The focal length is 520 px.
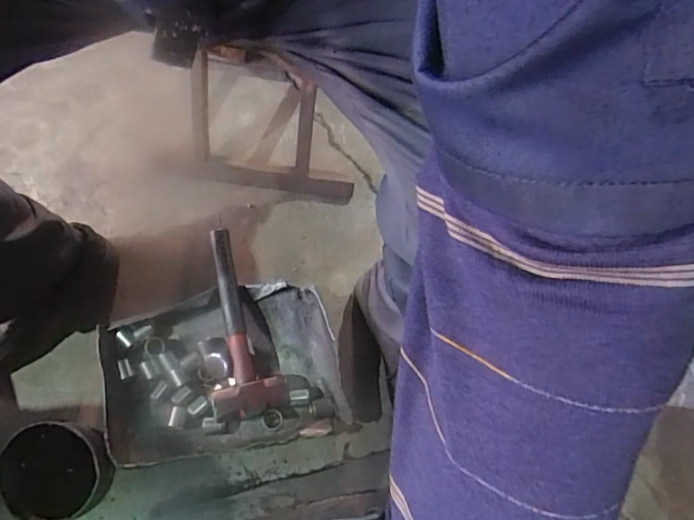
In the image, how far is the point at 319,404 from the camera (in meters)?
0.71

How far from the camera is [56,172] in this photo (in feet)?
2.56

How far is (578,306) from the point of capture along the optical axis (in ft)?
0.49

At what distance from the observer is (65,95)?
0.82 metres

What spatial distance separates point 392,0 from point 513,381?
0.30 m

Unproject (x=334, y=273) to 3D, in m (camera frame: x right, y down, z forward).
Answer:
(-0.021, 0.020, 0.791)

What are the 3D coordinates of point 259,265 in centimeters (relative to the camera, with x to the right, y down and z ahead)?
(-13.4, 0.9, 77.9)

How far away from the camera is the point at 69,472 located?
622 millimetres

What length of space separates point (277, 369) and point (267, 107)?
0.44m

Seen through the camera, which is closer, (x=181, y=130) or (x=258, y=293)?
(x=258, y=293)

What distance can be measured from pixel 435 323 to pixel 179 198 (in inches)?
26.66

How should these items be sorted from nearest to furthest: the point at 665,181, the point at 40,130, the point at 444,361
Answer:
the point at 665,181 < the point at 444,361 < the point at 40,130

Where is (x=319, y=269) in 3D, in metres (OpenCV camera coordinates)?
(-0.043, 0.014, 0.789)

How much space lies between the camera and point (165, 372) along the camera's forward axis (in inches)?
26.96

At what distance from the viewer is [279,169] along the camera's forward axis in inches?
31.59

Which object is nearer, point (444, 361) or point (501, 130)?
point (501, 130)

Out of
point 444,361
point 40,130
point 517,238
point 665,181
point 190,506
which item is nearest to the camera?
point 665,181

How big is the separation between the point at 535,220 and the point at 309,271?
2.118 feet

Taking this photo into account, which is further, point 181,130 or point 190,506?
point 181,130

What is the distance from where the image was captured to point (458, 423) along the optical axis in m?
0.17

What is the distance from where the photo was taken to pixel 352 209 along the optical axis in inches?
32.46

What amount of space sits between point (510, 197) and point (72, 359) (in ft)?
2.34

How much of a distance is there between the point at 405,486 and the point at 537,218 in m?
0.12
